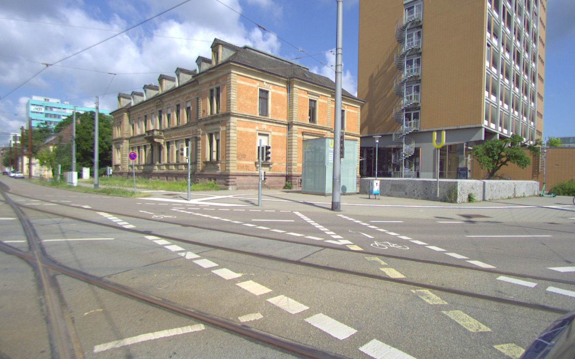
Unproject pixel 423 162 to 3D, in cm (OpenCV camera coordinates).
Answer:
(1855, -218, 4440)

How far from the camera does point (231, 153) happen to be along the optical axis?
2834 cm

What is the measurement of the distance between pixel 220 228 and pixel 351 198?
1372 cm

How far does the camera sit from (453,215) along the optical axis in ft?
47.3

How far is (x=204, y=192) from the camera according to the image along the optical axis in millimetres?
23559

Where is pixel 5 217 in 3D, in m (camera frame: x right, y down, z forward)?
(-8.69, 1.12, 9.93)

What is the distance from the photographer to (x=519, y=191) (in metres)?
25.3

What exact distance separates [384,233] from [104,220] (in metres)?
8.23

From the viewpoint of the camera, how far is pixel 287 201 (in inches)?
740

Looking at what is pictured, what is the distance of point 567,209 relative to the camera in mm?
17370

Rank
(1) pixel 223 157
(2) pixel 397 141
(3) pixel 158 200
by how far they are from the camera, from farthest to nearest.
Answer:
(2) pixel 397 141 → (1) pixel 223 157 → (3) pixel 158 200

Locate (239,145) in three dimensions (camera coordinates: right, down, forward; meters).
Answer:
(-4.31, -2.90, 28.93)

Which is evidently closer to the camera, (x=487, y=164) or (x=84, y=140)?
(x=487, y=164)

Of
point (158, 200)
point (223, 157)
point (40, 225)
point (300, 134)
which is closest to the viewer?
point (40, 225)

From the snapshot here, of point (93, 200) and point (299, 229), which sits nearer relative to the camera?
point (299, 229)

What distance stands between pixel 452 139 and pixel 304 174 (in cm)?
2581

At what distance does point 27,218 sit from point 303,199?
13234mm

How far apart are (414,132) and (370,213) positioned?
36278mm

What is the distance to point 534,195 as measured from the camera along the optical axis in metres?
26.0

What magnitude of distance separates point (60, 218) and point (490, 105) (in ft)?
152

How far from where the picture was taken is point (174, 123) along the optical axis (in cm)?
3831

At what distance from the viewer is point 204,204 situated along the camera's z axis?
16680mm

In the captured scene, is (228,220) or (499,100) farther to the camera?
(499,100)
